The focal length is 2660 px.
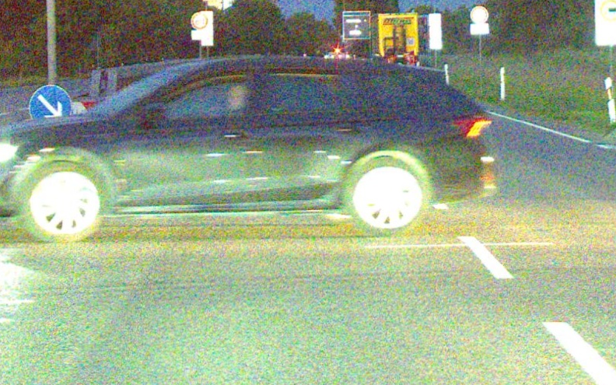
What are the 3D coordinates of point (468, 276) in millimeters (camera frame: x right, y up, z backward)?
(1087, -567, -18072)

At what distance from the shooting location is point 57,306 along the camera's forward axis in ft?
52.3

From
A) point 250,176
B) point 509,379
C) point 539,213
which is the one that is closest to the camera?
point 509,379

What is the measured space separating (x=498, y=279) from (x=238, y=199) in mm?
4101

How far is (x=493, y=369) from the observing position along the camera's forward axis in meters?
12.9

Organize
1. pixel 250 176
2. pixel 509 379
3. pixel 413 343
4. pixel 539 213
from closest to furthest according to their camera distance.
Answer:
pixel 509 379 < pixel 413 343 < pixel 250 176 < pixel 539 213

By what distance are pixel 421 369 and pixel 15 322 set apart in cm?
304

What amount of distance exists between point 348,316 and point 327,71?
663 cm

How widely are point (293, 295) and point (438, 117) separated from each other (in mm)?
5448

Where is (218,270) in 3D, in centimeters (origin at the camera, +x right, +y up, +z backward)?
(-62, -54, -1859)

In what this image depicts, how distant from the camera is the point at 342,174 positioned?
71.2 feet

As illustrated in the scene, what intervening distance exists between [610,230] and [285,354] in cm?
961

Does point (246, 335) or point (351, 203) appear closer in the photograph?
point (246, 335)

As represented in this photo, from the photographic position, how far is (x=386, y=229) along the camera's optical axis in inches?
896

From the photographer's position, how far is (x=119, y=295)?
54.6 feet

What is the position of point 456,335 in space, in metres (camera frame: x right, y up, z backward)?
(0.79, -0.76, -14.27)

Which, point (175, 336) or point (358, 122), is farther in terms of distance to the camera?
point (358, 122)

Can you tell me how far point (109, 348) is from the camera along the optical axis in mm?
13886

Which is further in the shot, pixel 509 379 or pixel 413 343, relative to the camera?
pixel 413 343

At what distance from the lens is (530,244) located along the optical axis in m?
21.0

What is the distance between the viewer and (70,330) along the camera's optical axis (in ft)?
48.1

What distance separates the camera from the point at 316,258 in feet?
64.5

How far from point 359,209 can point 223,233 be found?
4.34 feet
